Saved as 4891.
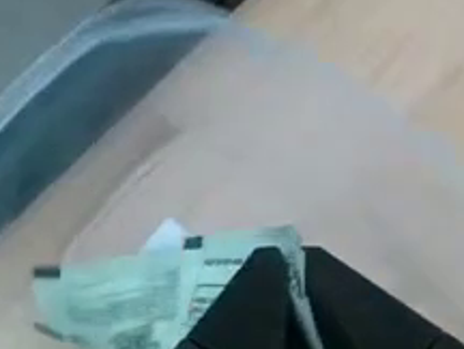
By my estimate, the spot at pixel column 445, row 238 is eighteen centimetres from the camera.
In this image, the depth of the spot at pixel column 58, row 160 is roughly twenty centimetres.
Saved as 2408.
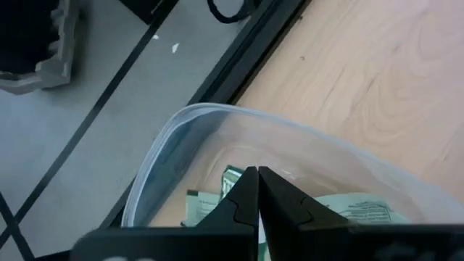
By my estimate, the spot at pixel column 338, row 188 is thirteen centimetres from the camera.
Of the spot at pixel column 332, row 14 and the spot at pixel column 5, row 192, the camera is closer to the spot at pixel column 332, row 14.
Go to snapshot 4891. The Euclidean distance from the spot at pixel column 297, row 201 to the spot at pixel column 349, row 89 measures four centimetres.
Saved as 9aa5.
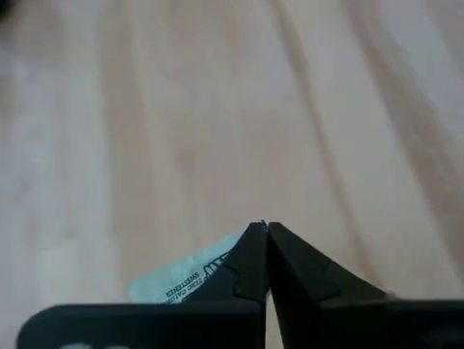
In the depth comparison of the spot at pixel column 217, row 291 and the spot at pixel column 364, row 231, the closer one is the spot at pixel column 217, row 291.
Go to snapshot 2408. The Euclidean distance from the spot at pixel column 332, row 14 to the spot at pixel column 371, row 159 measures ten centimetres.
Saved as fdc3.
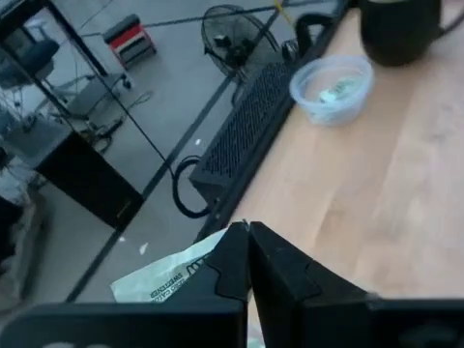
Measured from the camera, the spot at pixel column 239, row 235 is nine centimetres away.
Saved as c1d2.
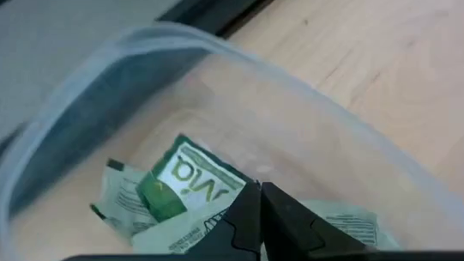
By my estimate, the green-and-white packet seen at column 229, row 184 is twelve centimetres from the camera.
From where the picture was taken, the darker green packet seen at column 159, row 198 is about twelve centimetres away.
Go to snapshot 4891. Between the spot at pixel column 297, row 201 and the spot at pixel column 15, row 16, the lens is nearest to the spot at pixel column 297, row 201.
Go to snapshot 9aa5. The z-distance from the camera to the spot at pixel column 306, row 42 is twenty-four centimetres.
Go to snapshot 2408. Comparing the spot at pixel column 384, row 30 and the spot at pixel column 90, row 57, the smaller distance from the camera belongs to the spot at pixel column 384, row 30.
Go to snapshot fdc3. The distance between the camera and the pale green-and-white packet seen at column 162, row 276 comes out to eleven centimetres.
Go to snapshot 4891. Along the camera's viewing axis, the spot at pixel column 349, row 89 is twenty centimetres out.
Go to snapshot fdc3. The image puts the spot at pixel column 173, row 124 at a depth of two hundred twelve centimetres.
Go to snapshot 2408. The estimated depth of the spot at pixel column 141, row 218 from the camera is fifteen centimetres.
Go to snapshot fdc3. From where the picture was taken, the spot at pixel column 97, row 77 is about two hundred seventy-one centimetres away.
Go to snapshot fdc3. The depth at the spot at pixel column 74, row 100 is two hundred sixty-five centimetres.
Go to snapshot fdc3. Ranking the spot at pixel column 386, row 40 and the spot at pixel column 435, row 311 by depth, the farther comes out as the spot at pixel column 386, row 40.
